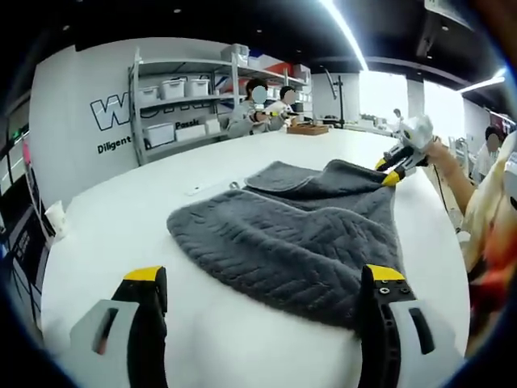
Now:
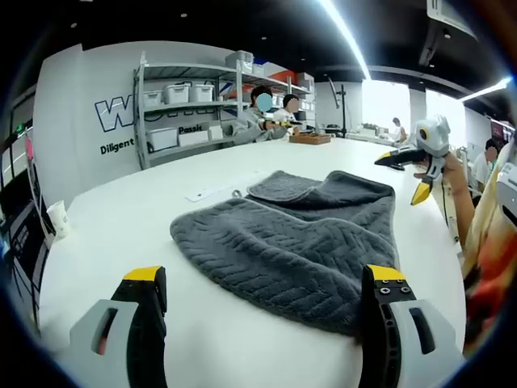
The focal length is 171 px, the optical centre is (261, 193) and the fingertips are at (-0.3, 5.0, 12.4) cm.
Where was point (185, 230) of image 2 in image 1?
[182, 223]
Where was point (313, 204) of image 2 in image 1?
[312, 193]
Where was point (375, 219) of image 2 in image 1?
[375, 208]
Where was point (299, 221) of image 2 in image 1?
[298, 210]
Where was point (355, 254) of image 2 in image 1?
[357, 244]
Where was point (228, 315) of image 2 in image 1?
[227, 309]
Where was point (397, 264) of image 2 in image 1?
[399, 254]
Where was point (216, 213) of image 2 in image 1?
[214, 205]
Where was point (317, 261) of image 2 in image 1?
[318, 252]
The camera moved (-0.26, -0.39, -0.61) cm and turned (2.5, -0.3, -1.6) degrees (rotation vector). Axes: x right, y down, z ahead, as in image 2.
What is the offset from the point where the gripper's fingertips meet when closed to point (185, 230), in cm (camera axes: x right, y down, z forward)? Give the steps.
Same point in image 1: (182, 223)
Lens distortion: small
With the camera's turn undone = (182, 223) rotated by (-2.5, 0.3, 1.6) degrees = (182, 228)
Parallax in x = 182 - 185 = -3 px, too small to triangulate
Depth ≈ 23.5 cm
Right of the camera ≈ -11.4 cm
Down from the camera ≈ 5.5 cm
From the fingertips = (right, down, depth) - fingertips = (-11.4, 5.5, 23.5) - (-0.3, 5.0, 12.4) = (-11.1, 0.5, 11.1) cm
Would closing now pinch that exact spot? no
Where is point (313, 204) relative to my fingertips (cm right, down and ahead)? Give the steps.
Same point in image 1: (312, 193)
Lens distortion: small
With the camera's turn undone = (312, 193) rotated by (-2.5, 0.3, 1.6) degrees = (313, 202)
Parallax in y = 202 - 204 = -2 px, too small to triangulate
Depth ≈ 31.7 cm
Right of the camera ≈ 9.9 cm
Down from the camera ≈ 2.1 cm
From the fingertips = (right, down, depth) - fingertips = (9.9, 2.1, 31.7) - (-0.3, 5.0, 12.4) = (10.2, -2.9, 19.3) cm
Would closing now pinch that exact spot? no
